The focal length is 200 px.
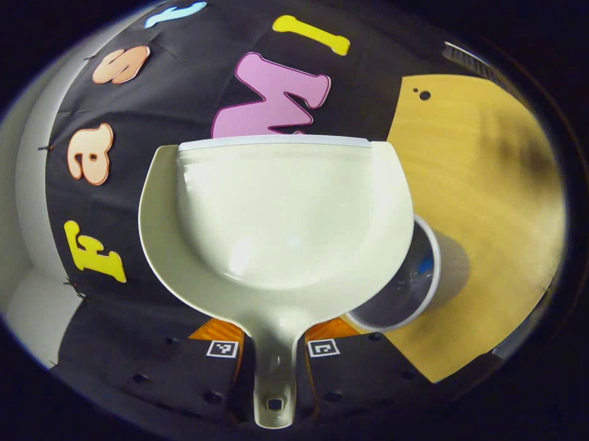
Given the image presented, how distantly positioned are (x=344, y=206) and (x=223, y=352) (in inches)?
5.13

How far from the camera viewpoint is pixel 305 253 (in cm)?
14.1

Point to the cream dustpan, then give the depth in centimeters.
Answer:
[277, 227], 14.1 centimeters

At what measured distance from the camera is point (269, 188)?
141 mm

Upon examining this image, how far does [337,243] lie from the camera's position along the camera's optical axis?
14.3cm

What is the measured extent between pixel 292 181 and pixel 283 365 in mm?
141

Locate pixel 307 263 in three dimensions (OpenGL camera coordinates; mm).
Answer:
(10, -35, -140)

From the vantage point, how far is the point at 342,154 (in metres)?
0.14

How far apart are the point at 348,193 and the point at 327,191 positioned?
0.02m

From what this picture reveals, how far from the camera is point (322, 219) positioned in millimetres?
144

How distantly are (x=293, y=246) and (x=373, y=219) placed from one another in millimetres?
66

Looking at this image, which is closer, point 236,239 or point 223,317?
point 223,317

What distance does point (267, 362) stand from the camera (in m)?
0.09

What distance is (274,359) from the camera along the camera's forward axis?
8.9 cm

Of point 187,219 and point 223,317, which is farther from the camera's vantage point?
point 187,219

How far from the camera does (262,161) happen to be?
141 millimetres

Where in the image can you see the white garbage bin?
(419, 279)

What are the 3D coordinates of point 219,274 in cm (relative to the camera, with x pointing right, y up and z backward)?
(-5.5, -4.6, -13.4)
